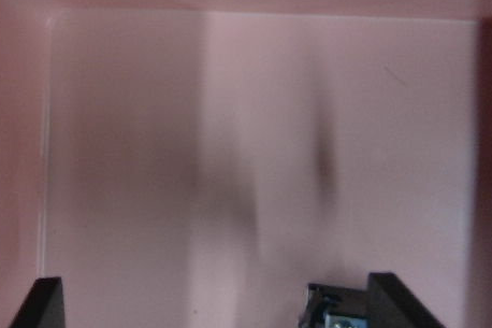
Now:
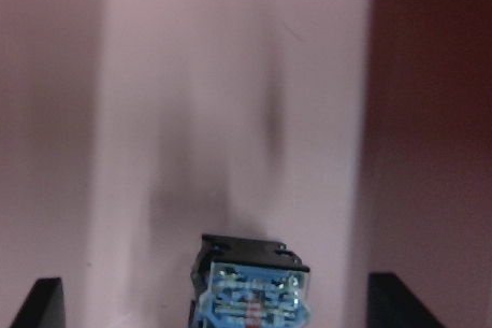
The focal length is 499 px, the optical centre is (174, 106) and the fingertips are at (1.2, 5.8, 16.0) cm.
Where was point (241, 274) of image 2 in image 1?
out of view
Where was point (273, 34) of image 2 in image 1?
[376, 80]
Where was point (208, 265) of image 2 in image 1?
[321, 316]
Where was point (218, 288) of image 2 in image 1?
out of view
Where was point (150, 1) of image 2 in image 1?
[249, 51]
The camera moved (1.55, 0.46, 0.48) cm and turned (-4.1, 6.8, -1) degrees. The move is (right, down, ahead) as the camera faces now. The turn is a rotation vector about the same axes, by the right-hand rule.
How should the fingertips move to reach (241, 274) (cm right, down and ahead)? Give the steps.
Same point in image 1: out of view, so can't triangulate
Depth by eye ≈ 15.8 cm
Right of the camera = (x − centre x) × depth / focal length = (241 − 174) × 15.8 / 499 = 2.1 cm
Down from the camera = (y − centre y) × depth / focal length = (274 − 106) × 15.8 / 499 = 5.3 cm
From the fingertips = (right, down, depth) − fingertips = (2.1, 5.3, 15.8) − (1.2, 5.8, 16.0) = (0.9, -0.5, -0.2) cm
Is that point where the fingertips would close? yes
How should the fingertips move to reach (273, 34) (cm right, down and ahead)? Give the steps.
Same point in image 1: (376, 80)
Lens distortion: small
Corrected for the turn = (376, 80) rotated by (4.1, -6.8, 1) degrees = (312, 49)
Shift in x = 312 − 273 = 39 px
Pixels from centre = 312 − 174 = 138 px
Depth = (focal length × move right − pixels from centre × move ahead) / shift = (499 × 1.55 − 138 × 0.48) / 39 = (773.45 − 66.24) / 39 = 707.21 / 39 = 18.1 cm
Right of the camera = (x − centre x) × depth / focal length = (273 − 174) × 18.1 / 499 = 3.6 cm
Down from the camera = (y − centre y) × depth / focal length = (34 − 106) × 18.1 / 499 = -2.6 cm
From the fingertips = (right, down, depth) − fingertips = (3.6, -2.6, 18.1) − (1.2, 5.8, 16.0) = (2.4, -8.4, 2.1) cm
Is that point where the fingertips would close? no
